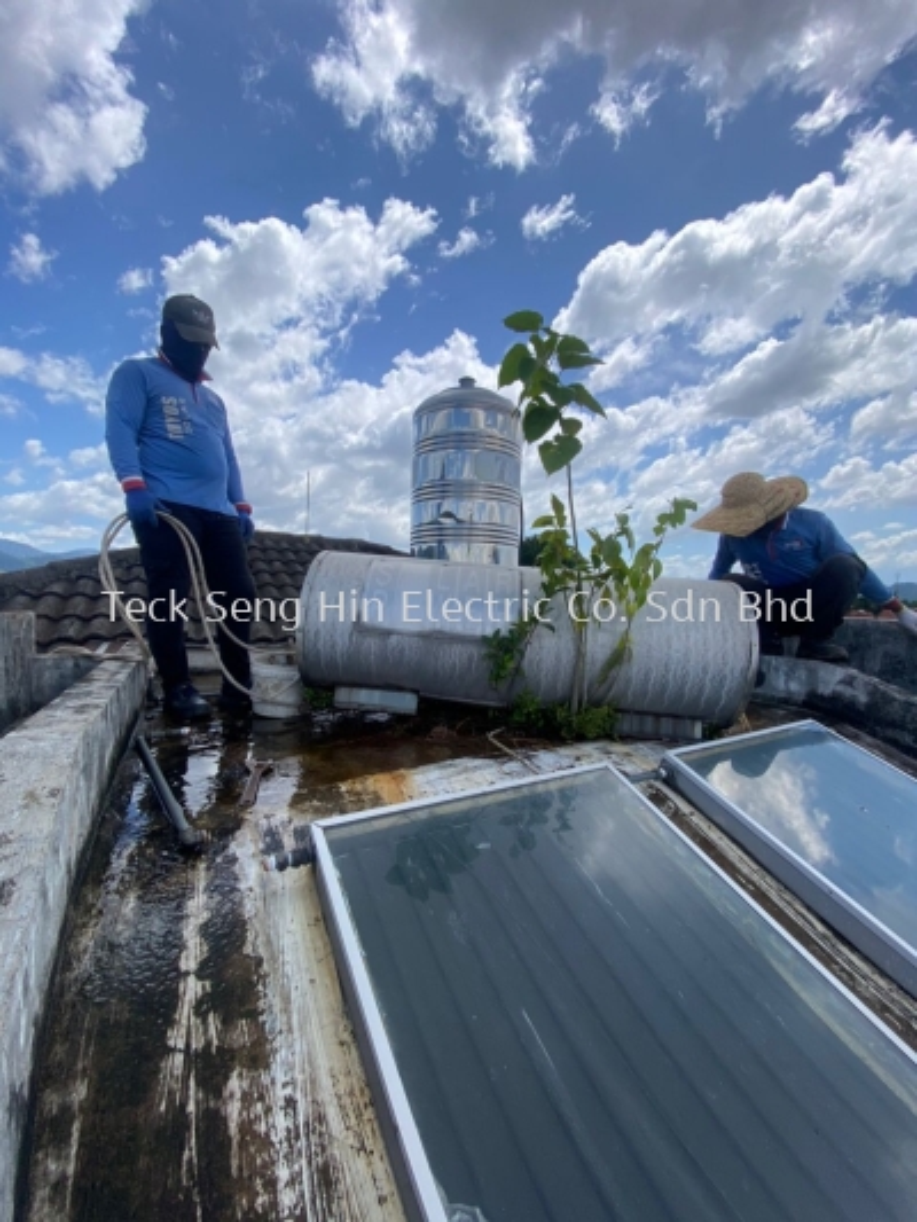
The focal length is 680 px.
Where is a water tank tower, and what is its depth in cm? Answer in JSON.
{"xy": [466, 478], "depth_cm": 445.5}
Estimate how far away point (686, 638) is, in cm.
293.9
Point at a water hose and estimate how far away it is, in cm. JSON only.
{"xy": [193, 583], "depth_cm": 302.1}
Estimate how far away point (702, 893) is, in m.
1.756
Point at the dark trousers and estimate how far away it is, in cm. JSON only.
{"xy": [177, 588], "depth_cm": 306.0}
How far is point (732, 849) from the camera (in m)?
2.090
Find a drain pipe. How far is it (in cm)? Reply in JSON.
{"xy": [168, 799], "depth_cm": 206.6}
